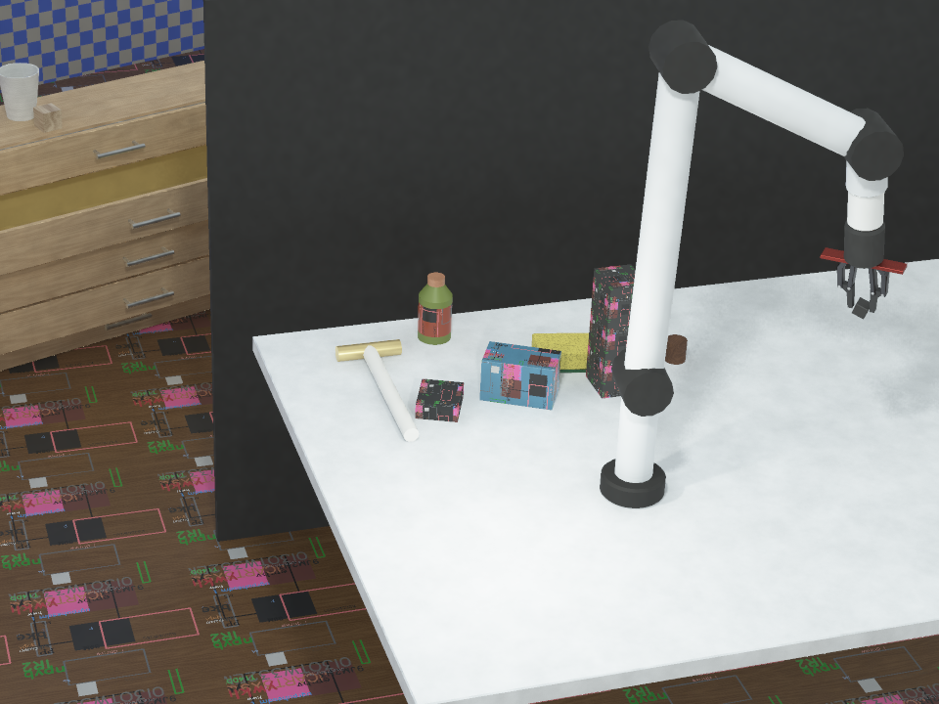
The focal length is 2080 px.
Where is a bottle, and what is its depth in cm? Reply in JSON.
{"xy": [434, 311], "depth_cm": 355.7}
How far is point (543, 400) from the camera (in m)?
3.410
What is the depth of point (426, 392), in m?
3.393
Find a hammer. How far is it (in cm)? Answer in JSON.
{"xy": [382, 378], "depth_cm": 343.4}
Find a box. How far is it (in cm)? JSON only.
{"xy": [520, 375], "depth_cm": 339.6}
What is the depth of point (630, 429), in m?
3.129
